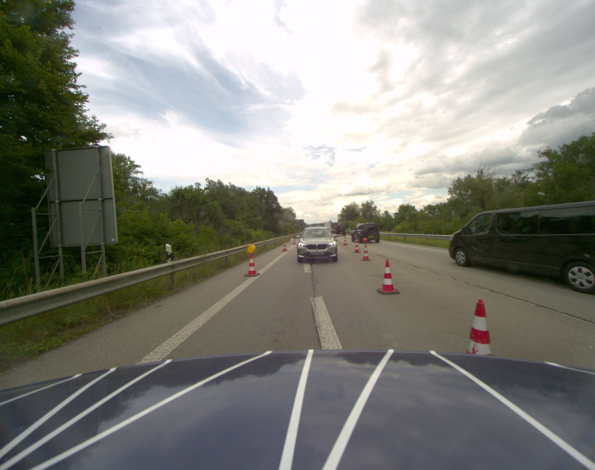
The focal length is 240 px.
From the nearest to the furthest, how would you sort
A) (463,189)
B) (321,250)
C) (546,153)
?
(321,250), (463,189), (546,153)

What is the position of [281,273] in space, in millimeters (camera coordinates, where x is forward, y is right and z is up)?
(9084, -562, -1463)

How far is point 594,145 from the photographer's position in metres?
43.2

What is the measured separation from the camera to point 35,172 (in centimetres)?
703

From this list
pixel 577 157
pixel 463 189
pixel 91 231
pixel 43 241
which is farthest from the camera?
pixel 577 157

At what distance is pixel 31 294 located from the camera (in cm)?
600

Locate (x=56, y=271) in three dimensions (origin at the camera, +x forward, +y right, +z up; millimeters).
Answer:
(6119, -5782, -880)

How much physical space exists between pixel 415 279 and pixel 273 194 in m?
35.6

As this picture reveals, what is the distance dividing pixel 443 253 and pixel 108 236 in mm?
14490

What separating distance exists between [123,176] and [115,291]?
4.42 meters

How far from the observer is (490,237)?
662cm

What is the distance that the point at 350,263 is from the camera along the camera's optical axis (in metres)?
10.7

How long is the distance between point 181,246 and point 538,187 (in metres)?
62.6

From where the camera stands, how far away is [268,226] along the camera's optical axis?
3931 cm

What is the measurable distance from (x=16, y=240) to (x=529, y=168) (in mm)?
79491

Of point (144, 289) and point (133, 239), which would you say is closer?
point (144, 289)

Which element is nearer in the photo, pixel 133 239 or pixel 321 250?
pixel 321 250

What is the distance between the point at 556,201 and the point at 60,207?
64.6 meters

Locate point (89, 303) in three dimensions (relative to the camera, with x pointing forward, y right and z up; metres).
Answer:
(4.35, -3.58, -1.17)

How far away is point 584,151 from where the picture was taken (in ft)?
148

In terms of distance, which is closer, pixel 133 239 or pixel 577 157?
pixel 133 239

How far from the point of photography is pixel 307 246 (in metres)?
10.2

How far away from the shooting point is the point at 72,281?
6.65 m
